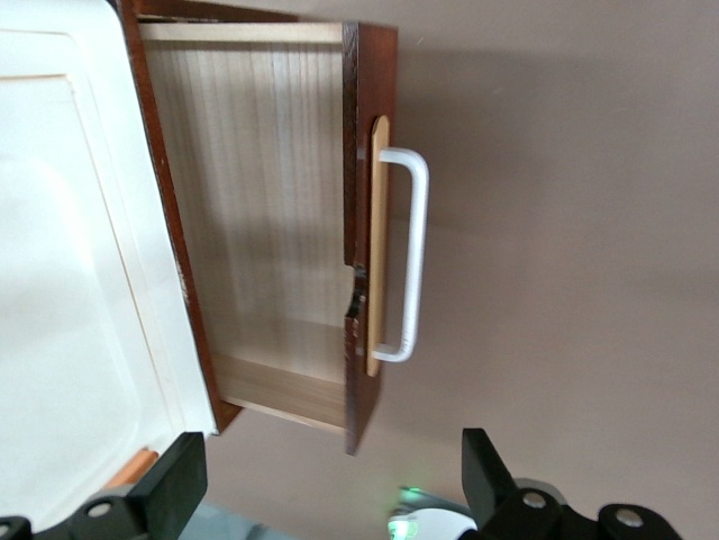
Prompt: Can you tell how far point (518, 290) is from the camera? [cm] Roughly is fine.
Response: Close to 45 cm.

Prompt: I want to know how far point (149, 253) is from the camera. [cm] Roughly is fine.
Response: Point (149, 253) sits about 29 cm away.

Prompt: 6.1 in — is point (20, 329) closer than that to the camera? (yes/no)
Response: No.

